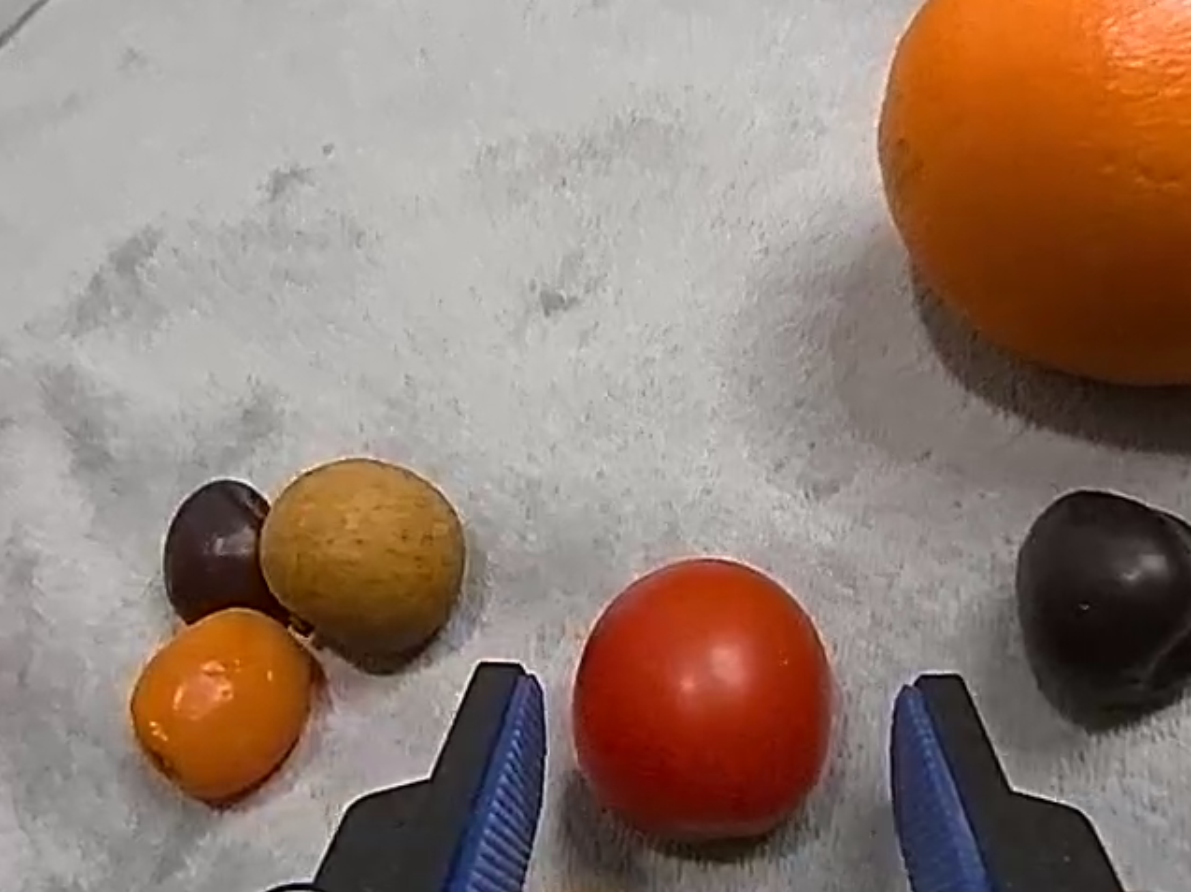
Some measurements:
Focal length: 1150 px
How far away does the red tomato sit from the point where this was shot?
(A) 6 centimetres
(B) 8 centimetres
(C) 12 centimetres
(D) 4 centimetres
C
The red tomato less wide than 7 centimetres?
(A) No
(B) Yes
B
